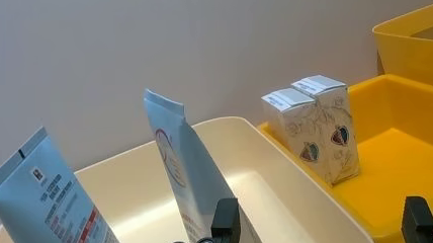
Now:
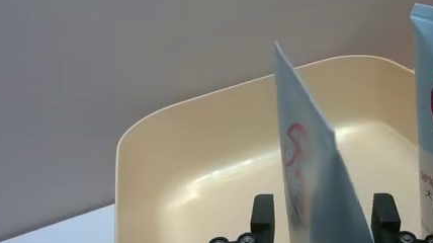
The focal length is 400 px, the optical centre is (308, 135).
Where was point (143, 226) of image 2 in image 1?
out of view
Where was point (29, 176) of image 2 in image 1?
out of view
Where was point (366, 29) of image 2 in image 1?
[233, 95]
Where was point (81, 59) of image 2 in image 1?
out of view
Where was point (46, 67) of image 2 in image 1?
out of view
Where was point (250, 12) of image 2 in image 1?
[124, 95]
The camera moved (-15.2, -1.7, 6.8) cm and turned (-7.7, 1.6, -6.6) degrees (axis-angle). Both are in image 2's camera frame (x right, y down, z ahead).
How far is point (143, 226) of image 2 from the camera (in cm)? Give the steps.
Same point in image 1: out of view, so can't triangulate
Depth ≈ 28.3 cm
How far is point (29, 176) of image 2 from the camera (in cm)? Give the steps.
Same point in image 1: out of view, so can't triangulate
Depth ≈ 33.7 cm
